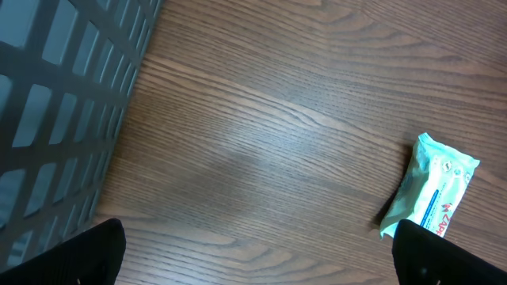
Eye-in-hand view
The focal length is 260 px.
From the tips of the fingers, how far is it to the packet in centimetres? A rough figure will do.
27 centimeters
